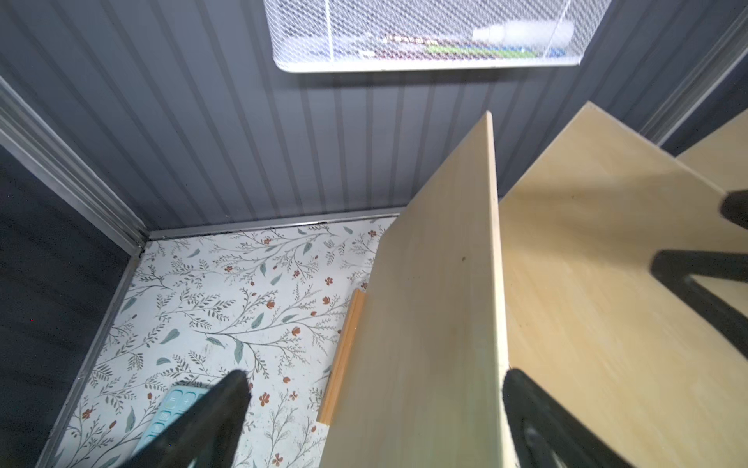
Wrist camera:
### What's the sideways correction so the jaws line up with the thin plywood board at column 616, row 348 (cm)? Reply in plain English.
Approximately 26.0 cm right.

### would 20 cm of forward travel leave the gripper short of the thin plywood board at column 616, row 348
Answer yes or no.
No

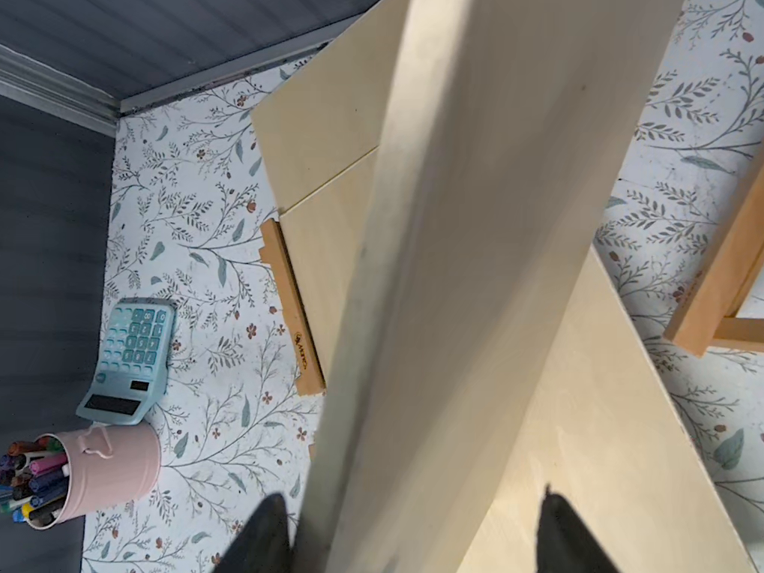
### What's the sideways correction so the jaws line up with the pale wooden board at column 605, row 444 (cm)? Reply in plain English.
Approximately 13.8 cm right.

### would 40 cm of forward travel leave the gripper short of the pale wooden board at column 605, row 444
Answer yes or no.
No

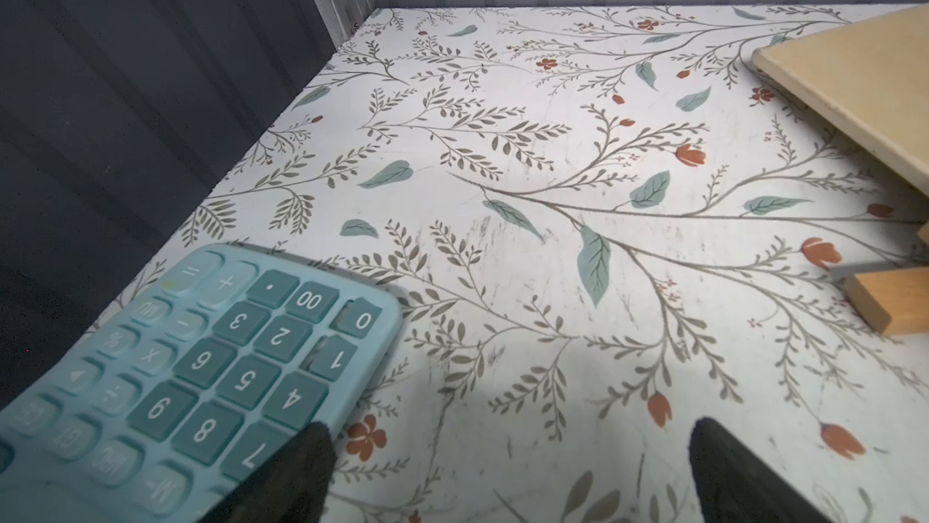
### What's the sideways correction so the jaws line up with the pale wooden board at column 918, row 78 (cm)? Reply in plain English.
Approximately 20.7 cm right.

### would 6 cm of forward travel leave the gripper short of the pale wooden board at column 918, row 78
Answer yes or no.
Yes

